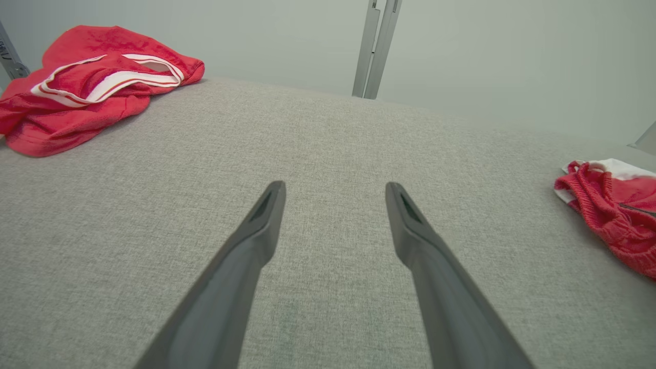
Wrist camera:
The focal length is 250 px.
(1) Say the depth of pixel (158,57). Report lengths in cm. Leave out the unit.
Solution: 34.7
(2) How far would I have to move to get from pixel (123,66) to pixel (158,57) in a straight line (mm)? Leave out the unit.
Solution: 53
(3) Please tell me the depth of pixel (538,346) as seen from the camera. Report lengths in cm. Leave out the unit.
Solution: 15.1
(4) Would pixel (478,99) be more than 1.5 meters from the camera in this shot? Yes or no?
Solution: No.
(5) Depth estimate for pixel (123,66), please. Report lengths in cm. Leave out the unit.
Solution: 30.7
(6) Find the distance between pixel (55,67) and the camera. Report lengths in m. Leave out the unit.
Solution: 0.276
